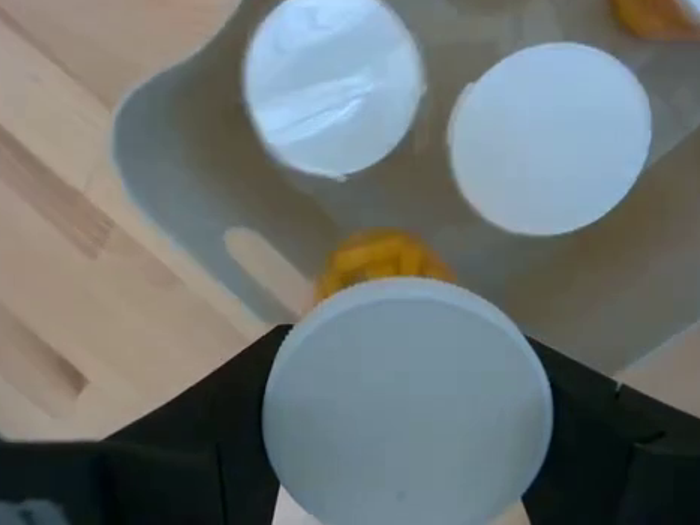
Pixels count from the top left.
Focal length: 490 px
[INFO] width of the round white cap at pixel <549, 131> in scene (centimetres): 4.5
